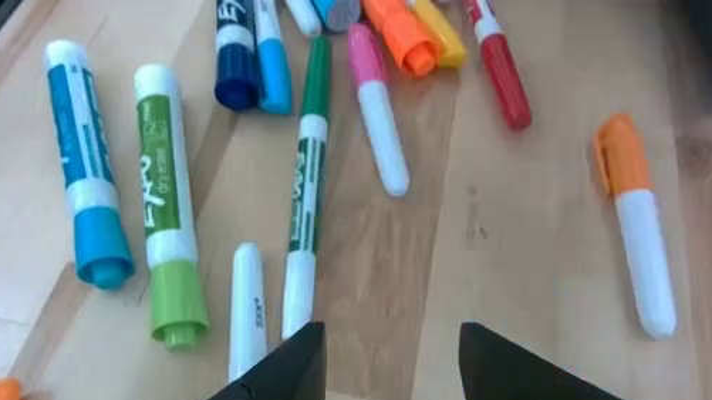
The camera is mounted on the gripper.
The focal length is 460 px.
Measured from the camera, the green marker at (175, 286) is fifteen centimetres away.
